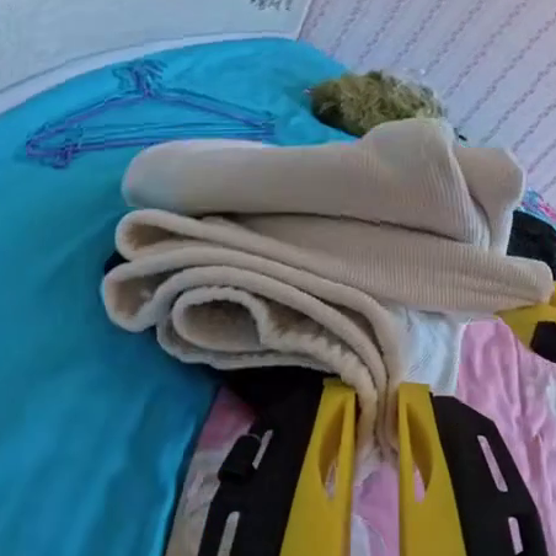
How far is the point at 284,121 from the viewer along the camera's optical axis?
0.732 metres

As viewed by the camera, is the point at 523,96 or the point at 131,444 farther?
the point at 523,96

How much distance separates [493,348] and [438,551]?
46.4cm

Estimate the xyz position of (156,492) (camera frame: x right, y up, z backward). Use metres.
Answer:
(-0.095, -0.140, -0.210)

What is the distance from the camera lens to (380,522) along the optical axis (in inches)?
8.55

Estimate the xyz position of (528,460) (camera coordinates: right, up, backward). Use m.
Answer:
(0.291, -0.207, -0.290)

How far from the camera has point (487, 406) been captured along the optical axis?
13.19 inches

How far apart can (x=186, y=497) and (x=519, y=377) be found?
0.457 meters

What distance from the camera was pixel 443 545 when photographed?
1.91 inches

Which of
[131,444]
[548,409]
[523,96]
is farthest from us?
[523,96]

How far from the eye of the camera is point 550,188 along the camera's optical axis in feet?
4.513

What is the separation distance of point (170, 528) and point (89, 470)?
0.072m

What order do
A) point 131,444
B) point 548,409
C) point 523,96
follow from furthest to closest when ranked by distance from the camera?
point 523,96, point 548,409, point 131,444

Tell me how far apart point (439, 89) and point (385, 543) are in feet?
5.541

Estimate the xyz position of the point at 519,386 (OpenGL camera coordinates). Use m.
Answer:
(0.334, -0.140, -0.380)

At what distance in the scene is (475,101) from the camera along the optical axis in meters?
1.323

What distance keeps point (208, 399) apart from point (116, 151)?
1.237ft

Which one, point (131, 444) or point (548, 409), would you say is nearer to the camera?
point (131, 444)

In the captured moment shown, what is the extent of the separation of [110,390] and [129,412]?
25 mm

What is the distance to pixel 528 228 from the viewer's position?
794 mm

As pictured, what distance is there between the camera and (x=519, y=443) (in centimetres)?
30.6

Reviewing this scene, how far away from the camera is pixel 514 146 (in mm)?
1348
